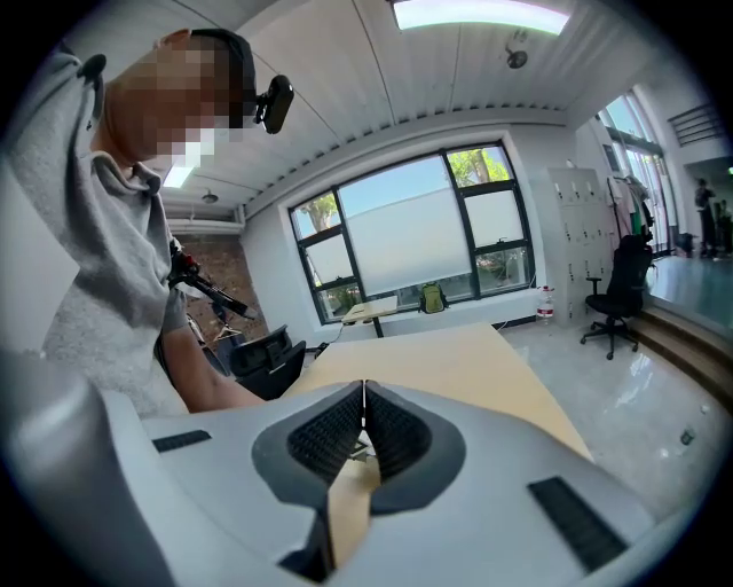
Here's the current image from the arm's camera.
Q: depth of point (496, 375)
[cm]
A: 48.6 centimetres
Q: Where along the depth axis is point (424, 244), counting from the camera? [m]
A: 2.383 metres
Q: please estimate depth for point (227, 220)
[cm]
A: 259.2 centimetres
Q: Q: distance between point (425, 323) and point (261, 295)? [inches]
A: 115.6 inches
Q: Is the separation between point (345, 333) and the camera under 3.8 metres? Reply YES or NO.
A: YES
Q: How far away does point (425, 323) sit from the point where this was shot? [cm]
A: 232.9 centimetres
